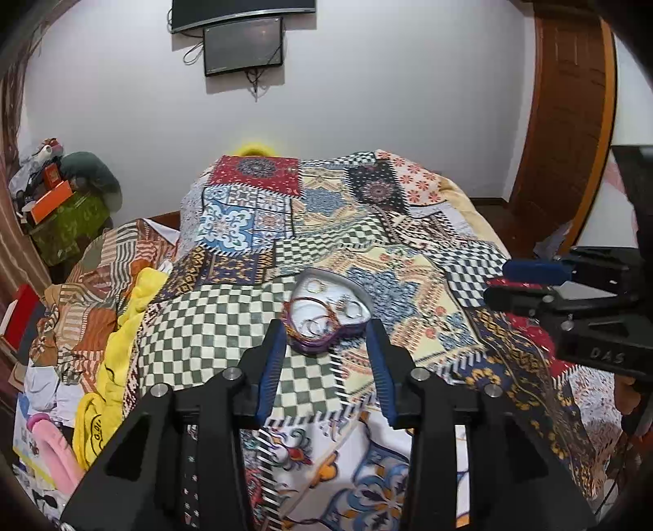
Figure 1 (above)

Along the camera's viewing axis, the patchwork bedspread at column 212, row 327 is 27 cm out.
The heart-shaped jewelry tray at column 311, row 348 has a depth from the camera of 27 cm.
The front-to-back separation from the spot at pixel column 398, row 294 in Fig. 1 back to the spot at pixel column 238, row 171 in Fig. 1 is 30 cm.
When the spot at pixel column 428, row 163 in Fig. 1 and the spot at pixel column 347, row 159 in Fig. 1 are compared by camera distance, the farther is the spot at pixel column 428, row 163 in Fig. 1.
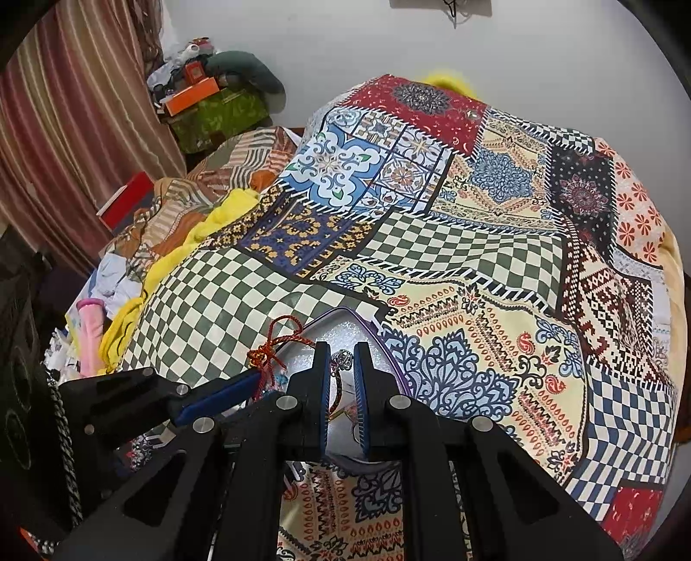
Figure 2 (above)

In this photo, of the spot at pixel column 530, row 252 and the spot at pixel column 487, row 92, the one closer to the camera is the spot at pixel column 530, row 252.
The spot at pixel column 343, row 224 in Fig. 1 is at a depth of 52 cm.
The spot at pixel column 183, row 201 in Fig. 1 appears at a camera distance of 57 cm.
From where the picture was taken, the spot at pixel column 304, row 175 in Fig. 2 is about 34 cm away.
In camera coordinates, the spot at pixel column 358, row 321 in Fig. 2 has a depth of 17 cm.
